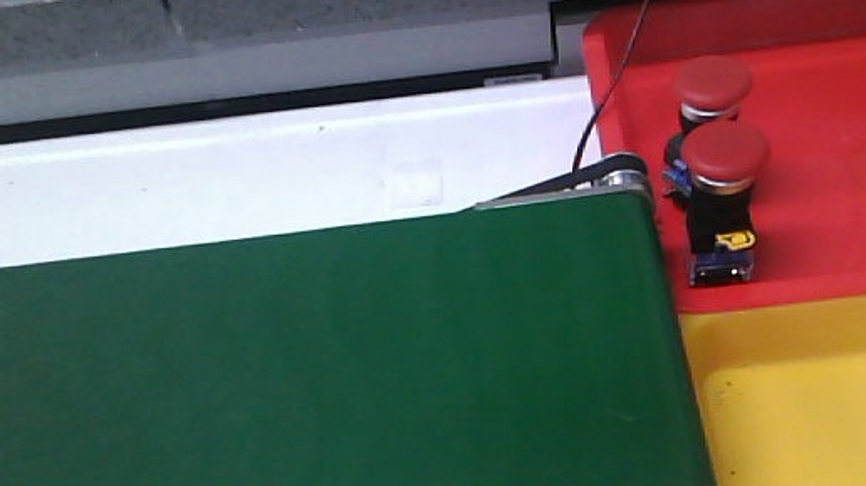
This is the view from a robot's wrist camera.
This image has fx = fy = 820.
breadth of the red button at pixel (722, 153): 3.6 cm
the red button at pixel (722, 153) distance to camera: 36.1 cm
